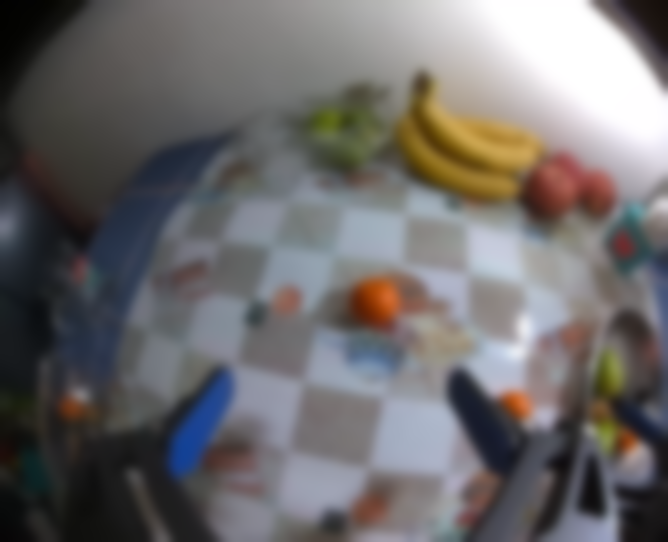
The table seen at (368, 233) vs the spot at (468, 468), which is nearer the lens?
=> the spot at (468, 468)
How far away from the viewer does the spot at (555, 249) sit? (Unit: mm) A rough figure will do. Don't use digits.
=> two hundred twenty-seven millimetres
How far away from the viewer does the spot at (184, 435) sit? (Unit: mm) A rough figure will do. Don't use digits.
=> sixty-three millimetres
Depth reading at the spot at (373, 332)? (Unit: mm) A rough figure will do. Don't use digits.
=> two hundred eighteen millimetres
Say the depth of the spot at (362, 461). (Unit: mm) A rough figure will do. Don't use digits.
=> one hundred seventy-three millimetres
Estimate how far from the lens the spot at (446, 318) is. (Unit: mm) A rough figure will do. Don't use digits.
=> two hundred fifteen millimetres
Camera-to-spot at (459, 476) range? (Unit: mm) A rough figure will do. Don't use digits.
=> one hundred fifty-six millimetres
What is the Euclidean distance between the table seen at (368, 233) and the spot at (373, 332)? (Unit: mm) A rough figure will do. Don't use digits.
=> one hundred one millimetres
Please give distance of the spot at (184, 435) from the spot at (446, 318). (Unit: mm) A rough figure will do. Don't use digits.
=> two hundred twelve millimetres
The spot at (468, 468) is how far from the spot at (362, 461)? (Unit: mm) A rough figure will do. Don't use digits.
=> ninety-three millimetres
